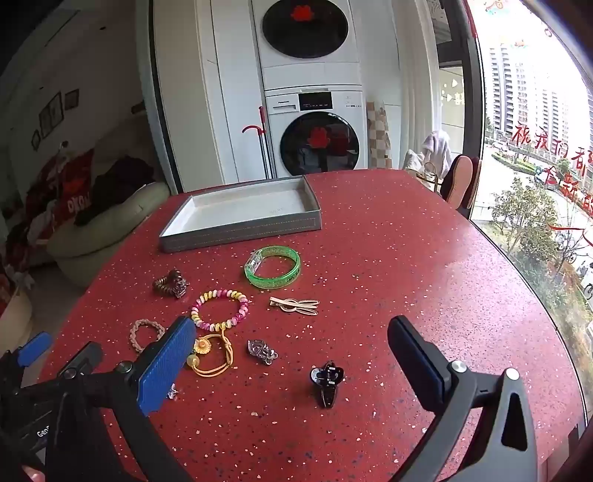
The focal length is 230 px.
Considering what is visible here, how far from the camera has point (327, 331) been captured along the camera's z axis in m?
0.220

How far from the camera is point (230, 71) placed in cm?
103.1

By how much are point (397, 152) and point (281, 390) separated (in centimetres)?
166.6

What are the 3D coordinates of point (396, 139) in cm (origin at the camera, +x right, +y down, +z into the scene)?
(75.8, -81.2, 134.8)

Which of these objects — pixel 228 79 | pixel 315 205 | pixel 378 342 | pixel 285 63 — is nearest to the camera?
pixel 378 342

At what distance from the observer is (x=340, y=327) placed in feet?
0.728

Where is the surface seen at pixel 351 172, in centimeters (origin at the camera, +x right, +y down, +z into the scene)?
(18.2, -23.8, 62.6)

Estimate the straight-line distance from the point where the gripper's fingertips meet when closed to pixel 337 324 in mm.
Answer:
114

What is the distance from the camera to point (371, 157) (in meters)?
1.362

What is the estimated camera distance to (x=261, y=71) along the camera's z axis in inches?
40.07

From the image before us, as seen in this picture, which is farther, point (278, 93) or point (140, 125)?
point (140, 125)

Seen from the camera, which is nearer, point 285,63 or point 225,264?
point 225,264

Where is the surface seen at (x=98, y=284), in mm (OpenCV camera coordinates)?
(-384, 63, 333)

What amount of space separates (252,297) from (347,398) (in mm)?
162

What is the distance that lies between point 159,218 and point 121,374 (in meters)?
0.585

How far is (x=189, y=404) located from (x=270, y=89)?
1439 millimetres

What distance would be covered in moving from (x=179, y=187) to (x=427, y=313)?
1.332m

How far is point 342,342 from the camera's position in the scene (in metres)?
0.207

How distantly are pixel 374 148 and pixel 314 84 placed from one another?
0.572 m

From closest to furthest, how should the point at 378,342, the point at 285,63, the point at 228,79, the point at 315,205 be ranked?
1. the point at 378,342
2. the point at 315,205
3. the point at 285,63
4. the point at 228,79

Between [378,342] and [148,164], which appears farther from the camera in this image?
[148,164]

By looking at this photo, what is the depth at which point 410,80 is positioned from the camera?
33.48 inches

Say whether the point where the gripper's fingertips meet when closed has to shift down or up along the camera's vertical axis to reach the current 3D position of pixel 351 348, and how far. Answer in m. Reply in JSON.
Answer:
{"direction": "down", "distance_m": 0.054}

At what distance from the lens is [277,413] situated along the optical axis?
15.6cm

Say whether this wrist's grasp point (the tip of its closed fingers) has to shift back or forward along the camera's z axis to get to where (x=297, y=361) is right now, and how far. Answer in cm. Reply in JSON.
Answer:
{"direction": "forward", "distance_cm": 6.8}

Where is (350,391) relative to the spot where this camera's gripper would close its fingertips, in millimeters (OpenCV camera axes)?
(50, 81, 35)

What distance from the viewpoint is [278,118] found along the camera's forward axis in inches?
47.00
